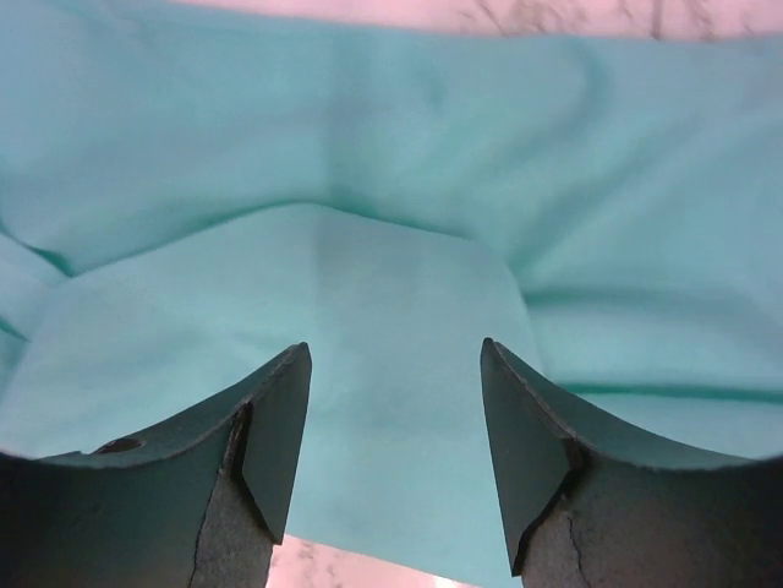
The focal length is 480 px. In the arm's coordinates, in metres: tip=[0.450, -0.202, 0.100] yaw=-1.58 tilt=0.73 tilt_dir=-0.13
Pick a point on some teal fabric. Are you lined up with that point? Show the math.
Teal fabric: at (233, 189)
Spot straight below the gripper: (376, 308)
Gap right in the picture ≈ -0.065 m
Gap up in the picture ≈ 0.055 m
Picture right, in the arm's axes = (cos(yaw), sin(yaw)) = (cos(-1.58), sin(-1.58)) = (-0.009, -1.000)
Picture up, in the arm's axes = (-sin(yaw), cos(yaw)) = (1.000, -0.009)
Move = gap right × picture right + gap up × picture up = -0.065 × (-0.009, -1.000) + 0.055 × (1.000, -0.009) = (0.056, 0.065) m
Target = tip + move = (0.450, -0.202) + (0.056, 0.065) = (0.506, -0.137) m
Length of the move = √(0.056² + 0.065²) = 0.086 m
Lined up (within 0.02 m)? 0.086 ≥ 0.02, so no
